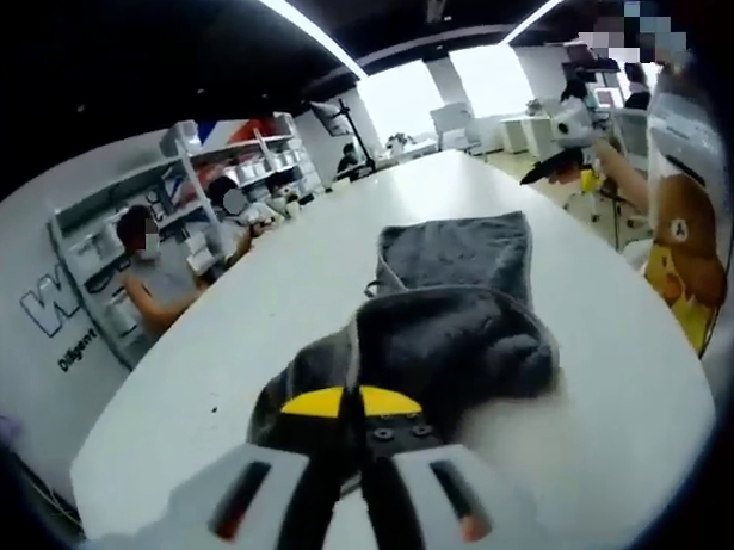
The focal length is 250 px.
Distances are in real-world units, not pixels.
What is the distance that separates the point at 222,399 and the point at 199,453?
10.4 cm

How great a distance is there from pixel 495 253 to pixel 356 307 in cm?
23.5

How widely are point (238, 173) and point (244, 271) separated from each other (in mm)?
2741

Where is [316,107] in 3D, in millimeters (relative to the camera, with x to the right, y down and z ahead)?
(-414, -1394, 1740)

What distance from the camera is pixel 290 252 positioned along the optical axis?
34.25 inches

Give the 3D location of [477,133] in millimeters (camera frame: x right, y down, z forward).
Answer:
(2534, -3216, 4662)

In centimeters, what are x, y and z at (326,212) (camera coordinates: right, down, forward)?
(-20.7, -31.6, 124.9)

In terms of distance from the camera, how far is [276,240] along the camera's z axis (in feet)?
3.942

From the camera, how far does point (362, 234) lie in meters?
0.706

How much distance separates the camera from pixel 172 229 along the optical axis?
6.321 ft

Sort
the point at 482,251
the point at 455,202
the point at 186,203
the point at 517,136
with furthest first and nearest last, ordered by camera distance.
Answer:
the point at 517,136 → the point at 186,203 → the point at 455,202 → the point at 482,251

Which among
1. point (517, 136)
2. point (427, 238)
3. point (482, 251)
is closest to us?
point (482, 251)

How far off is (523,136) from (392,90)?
3157 mm

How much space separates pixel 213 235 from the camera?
7.060 ft

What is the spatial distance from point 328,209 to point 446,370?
1263mm

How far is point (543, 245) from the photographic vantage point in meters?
0.325

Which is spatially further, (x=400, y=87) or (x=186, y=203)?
(x=400, y=87)

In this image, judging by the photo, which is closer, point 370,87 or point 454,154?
point 454,154

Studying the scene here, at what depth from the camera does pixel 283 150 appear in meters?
4.281

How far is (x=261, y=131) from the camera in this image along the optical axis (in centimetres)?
401.0

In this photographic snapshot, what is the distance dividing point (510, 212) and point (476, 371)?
385 mm

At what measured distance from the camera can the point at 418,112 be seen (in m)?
4.813

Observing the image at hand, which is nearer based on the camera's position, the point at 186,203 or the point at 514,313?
the point at 514,313
